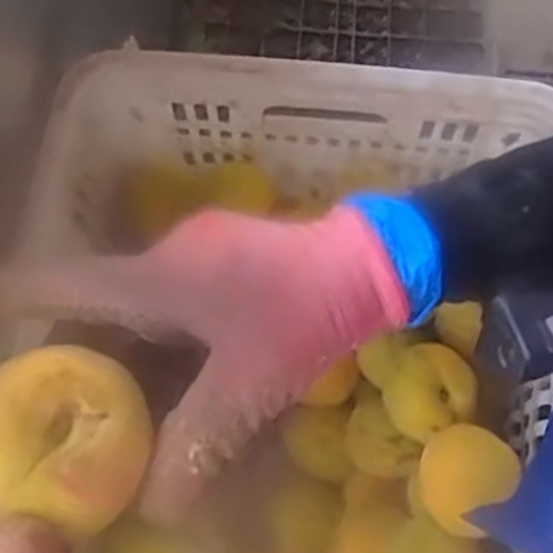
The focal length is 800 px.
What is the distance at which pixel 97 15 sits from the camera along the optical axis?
82.6 centimetres

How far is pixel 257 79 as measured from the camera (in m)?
0.547

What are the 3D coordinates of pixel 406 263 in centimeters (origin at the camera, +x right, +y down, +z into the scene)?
(5.4, -0.6, 32.9)

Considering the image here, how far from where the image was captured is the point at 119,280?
0.980 feet

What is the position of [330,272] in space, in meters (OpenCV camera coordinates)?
(0.021, -0.002, 0.315)

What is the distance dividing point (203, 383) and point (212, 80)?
0.303 metres

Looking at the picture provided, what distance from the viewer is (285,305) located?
0.308 m

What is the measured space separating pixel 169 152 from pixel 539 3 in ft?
4.877

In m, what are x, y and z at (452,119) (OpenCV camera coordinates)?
(0.127, -0.113, 0.561)

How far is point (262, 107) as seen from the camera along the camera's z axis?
22.47 inches

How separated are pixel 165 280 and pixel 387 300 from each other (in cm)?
8.8

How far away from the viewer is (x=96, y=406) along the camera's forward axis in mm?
290

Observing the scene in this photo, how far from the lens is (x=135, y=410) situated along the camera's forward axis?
0.296 metres

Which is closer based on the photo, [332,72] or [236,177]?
[332,72]

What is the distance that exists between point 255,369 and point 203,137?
0.351m

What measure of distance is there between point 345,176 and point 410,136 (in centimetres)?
7.8

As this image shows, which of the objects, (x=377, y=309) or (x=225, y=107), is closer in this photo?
(x=377, y=309)

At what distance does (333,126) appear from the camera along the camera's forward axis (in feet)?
1.937

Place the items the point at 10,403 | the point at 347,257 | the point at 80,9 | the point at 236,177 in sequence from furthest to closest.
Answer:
1. the point at 80,9
2. the point at 236,177
3. the point at 347,257
4. the point at 10,403

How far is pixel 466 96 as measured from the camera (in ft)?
1.746

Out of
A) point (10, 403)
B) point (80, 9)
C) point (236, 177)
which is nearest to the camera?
point (10, 403)

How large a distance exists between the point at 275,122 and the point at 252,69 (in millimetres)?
59

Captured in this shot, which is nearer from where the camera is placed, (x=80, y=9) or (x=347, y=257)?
(x=347, y=257)
